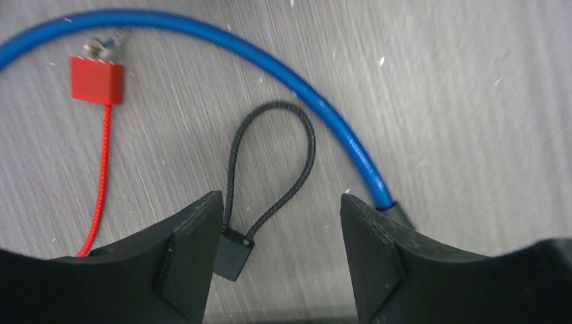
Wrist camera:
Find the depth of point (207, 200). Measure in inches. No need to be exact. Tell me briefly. Looks like 5in.
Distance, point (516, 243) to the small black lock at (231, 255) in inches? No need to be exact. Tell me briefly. About 8in, straight-line.
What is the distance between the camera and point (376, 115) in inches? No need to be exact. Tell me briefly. Around 8in.
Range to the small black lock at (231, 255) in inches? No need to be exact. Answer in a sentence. I'd estimate 9in.
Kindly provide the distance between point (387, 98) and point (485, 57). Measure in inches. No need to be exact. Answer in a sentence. That's roughly 3in.
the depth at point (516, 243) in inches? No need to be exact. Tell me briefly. Depth: 8in.
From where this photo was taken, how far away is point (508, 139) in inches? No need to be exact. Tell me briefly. Estimated at 8in.
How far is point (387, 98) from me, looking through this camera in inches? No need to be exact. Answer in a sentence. Its depth is about 8in.
